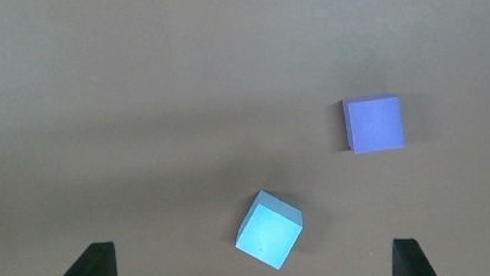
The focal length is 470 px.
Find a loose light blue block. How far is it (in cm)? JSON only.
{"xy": [267, 230], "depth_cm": 55.2}
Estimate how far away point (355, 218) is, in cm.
61.0
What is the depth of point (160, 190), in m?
0.607
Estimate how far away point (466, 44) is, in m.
0.601
